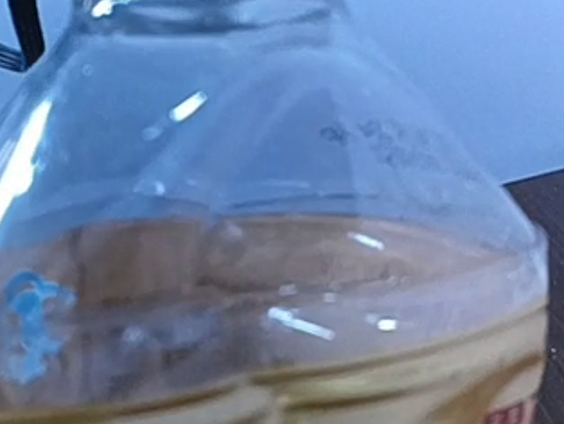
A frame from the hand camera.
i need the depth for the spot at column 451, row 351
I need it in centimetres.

6

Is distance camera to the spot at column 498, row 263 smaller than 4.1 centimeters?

no

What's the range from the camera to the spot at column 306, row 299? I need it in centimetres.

5

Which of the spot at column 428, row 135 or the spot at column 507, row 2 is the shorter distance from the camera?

spot at column 428, row 135

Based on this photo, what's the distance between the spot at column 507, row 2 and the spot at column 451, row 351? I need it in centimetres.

72

